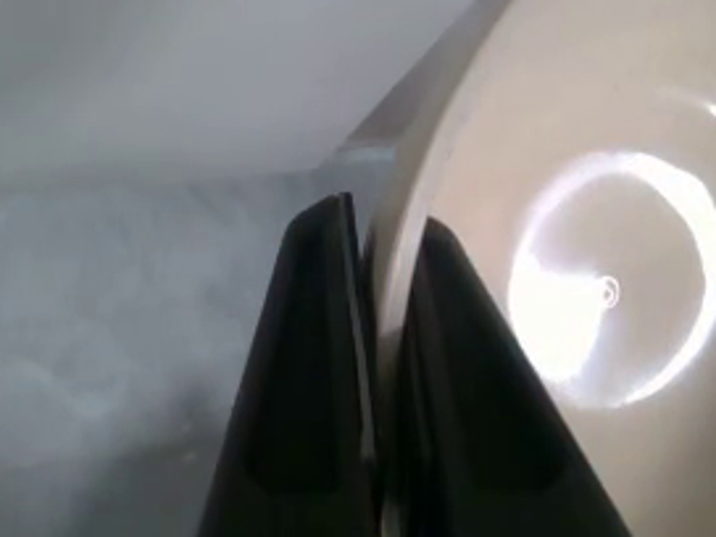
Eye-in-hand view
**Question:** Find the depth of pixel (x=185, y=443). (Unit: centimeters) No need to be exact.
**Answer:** 79

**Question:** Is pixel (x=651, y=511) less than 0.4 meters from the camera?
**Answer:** yep

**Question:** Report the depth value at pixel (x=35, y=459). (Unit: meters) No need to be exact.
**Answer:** 0.75

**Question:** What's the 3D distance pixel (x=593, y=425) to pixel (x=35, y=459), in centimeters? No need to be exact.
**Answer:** 67

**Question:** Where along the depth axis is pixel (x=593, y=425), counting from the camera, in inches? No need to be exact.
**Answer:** 7

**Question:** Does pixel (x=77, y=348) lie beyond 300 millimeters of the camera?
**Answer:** yep

